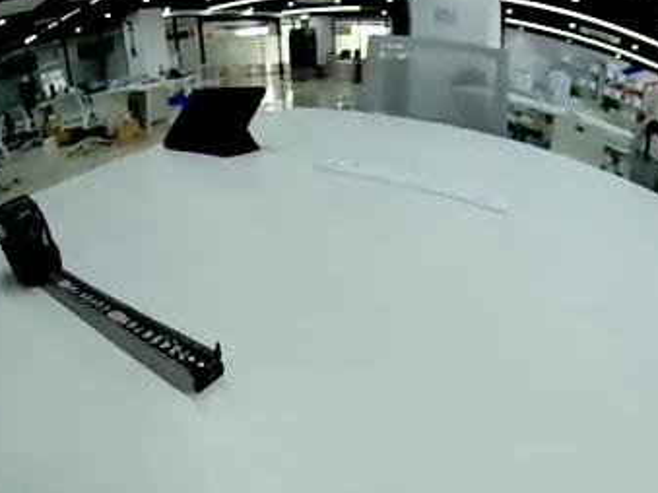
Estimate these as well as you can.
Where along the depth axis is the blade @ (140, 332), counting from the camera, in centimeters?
26
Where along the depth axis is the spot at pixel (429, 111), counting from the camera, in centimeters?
127
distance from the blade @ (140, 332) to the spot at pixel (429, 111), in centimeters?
122
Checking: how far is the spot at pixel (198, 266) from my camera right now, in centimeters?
35
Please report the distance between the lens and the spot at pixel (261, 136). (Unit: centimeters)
81
